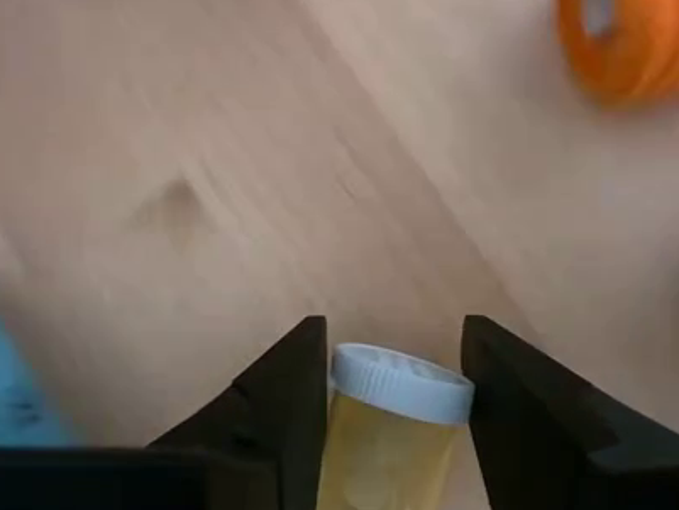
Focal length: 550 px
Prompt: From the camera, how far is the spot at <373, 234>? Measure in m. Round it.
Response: about 0.14 m

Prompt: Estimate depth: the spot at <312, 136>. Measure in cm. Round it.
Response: about 14 cm

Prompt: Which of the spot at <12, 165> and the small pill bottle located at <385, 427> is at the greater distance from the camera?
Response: the spot at <12, 165>

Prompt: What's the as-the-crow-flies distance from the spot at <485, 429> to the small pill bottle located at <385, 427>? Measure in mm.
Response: about 20 mm

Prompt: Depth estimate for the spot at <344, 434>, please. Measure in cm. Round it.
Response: about 10 cm

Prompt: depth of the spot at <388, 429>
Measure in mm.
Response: about 101 mm

